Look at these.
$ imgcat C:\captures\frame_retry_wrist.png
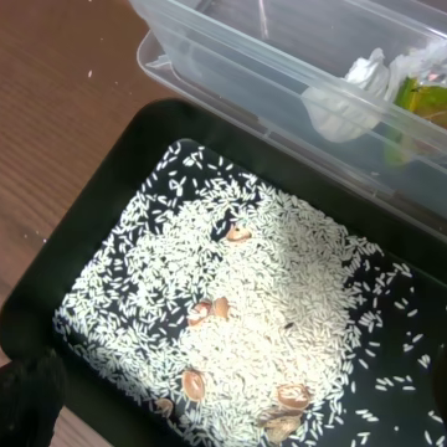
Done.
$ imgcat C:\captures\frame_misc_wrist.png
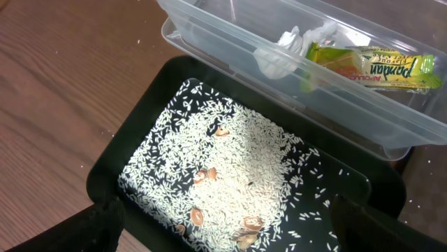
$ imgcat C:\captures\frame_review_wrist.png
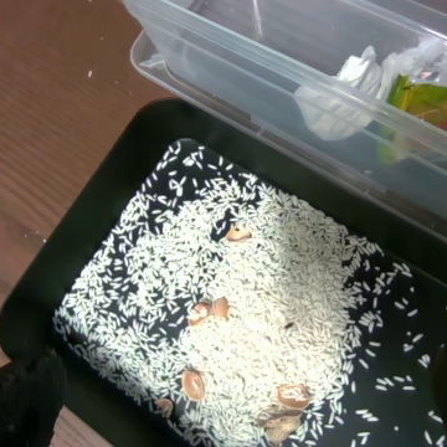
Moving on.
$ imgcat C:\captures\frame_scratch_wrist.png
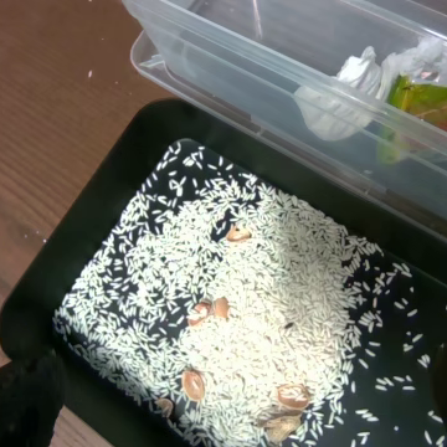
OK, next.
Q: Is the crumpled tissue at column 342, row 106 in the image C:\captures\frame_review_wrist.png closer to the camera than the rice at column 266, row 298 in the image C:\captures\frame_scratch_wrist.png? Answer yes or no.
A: yes
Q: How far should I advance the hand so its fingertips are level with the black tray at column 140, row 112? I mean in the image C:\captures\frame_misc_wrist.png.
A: 16.7 cm
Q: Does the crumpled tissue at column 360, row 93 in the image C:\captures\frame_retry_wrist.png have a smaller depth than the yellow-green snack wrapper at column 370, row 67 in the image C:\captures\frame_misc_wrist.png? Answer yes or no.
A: yes
